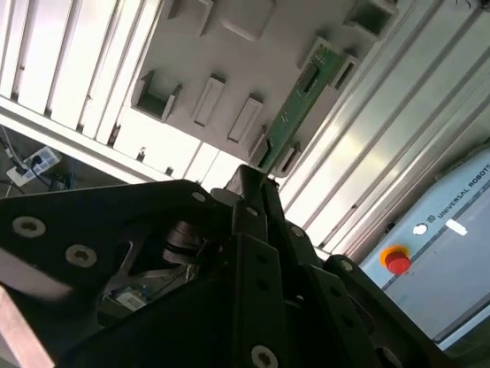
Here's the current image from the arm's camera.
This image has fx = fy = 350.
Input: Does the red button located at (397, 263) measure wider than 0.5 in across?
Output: yes
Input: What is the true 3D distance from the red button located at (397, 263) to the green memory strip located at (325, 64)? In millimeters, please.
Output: 354 mm
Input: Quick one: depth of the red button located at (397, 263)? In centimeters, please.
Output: 43.9 cm
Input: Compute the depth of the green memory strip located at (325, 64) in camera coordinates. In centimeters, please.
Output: 15.8 cm
